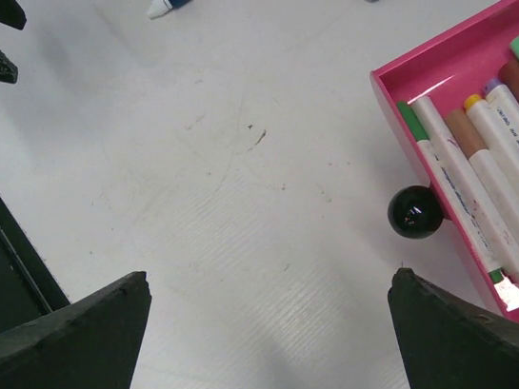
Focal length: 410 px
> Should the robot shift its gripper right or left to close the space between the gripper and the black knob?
right
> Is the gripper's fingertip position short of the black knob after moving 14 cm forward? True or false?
false
